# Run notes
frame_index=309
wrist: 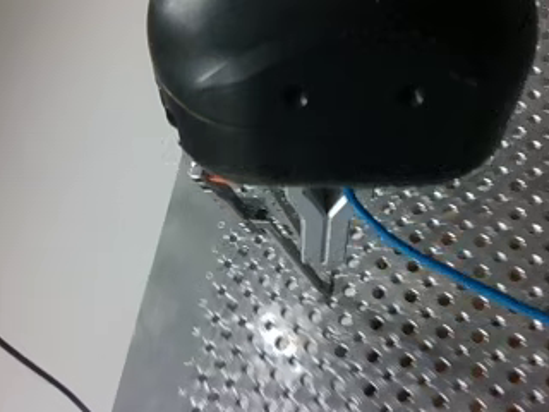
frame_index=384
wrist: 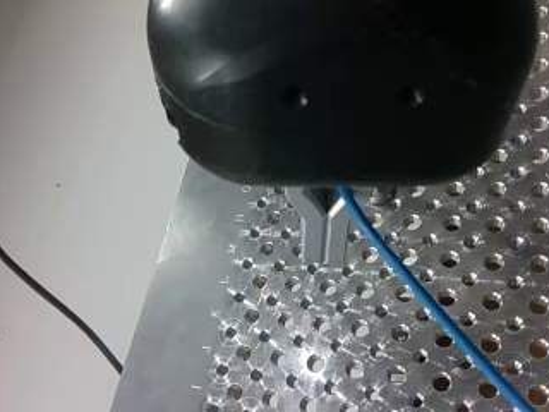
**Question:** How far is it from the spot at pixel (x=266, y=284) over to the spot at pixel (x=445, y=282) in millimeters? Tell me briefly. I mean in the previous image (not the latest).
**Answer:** approx 118 mm

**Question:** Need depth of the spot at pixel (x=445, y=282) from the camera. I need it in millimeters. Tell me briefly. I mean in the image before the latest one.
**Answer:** Close to 323 mm.

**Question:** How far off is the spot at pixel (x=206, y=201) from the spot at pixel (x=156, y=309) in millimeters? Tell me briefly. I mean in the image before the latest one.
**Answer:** Around 89 mm, point to point.

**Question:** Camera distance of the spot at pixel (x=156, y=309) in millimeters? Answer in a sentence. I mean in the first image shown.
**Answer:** That's 376 mm.

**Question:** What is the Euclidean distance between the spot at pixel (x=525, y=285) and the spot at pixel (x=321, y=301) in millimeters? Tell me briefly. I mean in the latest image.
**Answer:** ~98 mm

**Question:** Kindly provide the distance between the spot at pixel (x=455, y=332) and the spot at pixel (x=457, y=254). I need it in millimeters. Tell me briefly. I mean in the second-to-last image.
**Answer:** Estimated: 49 mm.

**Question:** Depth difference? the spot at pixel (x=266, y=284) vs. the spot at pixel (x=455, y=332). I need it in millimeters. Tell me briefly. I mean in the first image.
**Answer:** Approximately 53 mm.

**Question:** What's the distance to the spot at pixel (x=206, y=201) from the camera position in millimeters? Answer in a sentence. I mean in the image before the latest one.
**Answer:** That's 404 mm.

